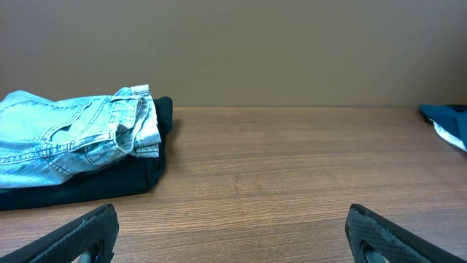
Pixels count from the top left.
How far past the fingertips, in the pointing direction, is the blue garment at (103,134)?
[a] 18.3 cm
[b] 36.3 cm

a

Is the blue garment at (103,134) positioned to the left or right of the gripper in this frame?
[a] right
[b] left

b

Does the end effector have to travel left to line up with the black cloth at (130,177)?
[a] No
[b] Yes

b

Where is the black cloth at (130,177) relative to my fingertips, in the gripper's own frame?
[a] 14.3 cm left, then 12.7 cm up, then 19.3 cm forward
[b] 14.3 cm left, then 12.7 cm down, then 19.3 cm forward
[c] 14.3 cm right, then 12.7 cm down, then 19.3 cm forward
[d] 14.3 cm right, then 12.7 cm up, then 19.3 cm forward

b

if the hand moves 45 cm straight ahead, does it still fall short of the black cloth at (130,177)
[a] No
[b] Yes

a

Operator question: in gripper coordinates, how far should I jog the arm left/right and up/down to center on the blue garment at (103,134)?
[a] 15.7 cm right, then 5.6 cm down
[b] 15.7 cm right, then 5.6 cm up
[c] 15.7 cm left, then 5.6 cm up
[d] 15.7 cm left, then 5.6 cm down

d

